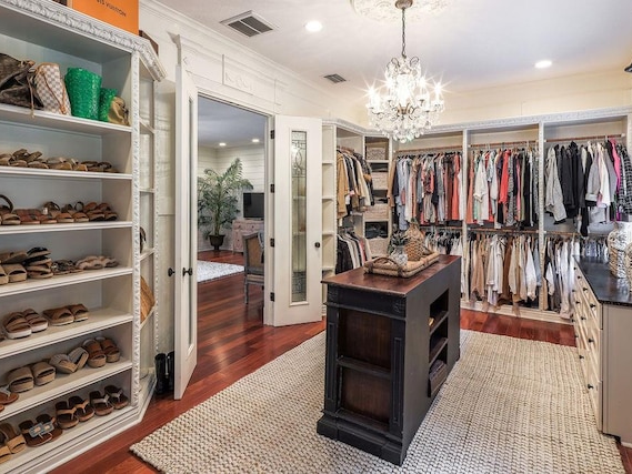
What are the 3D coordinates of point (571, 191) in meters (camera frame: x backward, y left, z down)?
(-3.87, -2.72, -0.48)

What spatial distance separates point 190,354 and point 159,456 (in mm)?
879

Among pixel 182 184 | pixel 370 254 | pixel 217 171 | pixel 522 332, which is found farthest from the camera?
pixel 217 171

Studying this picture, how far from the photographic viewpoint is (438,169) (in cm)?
456

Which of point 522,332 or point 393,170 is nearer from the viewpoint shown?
point 522,332

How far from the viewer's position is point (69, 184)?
218 cm

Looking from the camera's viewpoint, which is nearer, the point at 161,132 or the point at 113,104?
the point at 113,104

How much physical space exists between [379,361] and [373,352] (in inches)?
2.1

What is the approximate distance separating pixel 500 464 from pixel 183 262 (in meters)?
2.19

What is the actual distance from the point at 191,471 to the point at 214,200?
8131 millimetres

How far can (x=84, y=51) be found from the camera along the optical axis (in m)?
2.10

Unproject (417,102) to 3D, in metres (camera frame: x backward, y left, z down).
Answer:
(-2.73, -0.76, -1.01)

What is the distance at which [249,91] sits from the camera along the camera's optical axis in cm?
366

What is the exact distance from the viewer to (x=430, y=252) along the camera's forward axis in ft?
9.06

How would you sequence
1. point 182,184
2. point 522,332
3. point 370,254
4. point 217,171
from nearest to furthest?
point 182,184, point 522,332, point 370,254, point 217,171

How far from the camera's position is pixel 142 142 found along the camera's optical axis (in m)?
2.64

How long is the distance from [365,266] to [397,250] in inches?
9.0

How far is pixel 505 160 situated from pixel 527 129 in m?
0.69

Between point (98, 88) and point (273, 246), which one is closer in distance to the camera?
point (98, 88)

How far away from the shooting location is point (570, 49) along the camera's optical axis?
3.50m

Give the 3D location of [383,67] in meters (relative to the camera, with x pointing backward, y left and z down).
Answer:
(-3.96, -0.73, -1.84)

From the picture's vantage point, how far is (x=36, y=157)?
73.4 inches

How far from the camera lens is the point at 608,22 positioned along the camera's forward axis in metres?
2.98
